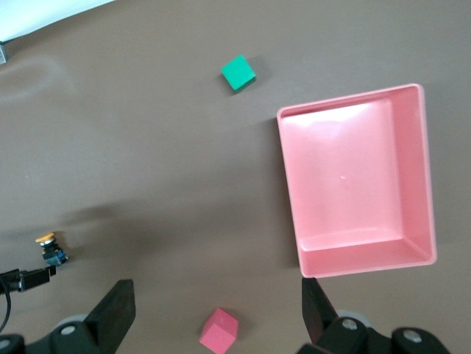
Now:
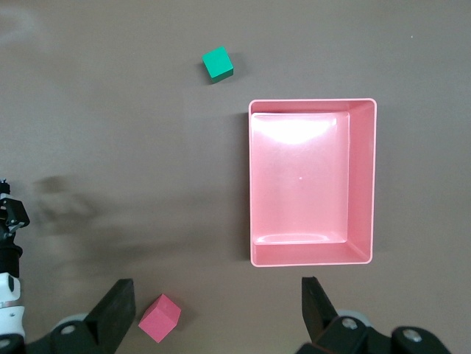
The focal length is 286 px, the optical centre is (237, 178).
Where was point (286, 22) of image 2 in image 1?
[305, 12]
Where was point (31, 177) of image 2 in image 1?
[80, 212]
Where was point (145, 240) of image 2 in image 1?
[193, 258]
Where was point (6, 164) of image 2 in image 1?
[57, 202]
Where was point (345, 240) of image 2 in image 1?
[401, 236]
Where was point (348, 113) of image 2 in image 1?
[389, 100]
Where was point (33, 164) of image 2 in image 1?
[80, 200]
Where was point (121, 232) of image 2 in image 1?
[170, 253]
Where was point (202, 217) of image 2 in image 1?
[245, 230]
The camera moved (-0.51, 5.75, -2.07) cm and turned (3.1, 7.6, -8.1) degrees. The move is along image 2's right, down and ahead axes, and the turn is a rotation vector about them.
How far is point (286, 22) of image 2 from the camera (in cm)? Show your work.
Same point in image 1: (305, 12)
Lens distortion: small
With the camera's turn undone = (305, 12) rotated by (-3.1, -7.6, 8.1) degrees = (285, 44)
Shift in y = 44 - 22 = 22 px
Pixels from centre = 44 - 178 = -134 px
Depth = (focal length * move down - pixels from centre * move ahead) / shift = (286 * 5.75 - (-134) * (-2.07)) / 22 = (1644.5 - 277.38) / 22 = 1367.12 / 22 = 62.1 cm
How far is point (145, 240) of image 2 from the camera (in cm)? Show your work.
Same point in image 1: (193, 258)
Lens distortion: small
With the camera's turn undone = (193, 258) rotated by (-3.1, -7.6, 8.1) degrees = (139, 268)
Shift in y = 268 - 240 = 28 px
Pixels from centre = 268 - 178 = 90 px
Depth = (focal length * move down - pixels from centre * move ahead) / shift = (286 * 5.75 - 90 * (-2.07)) / 28 = (1644.5 - (-186.3)) / 28 = 1830.8 / 28 = 65.4 cm
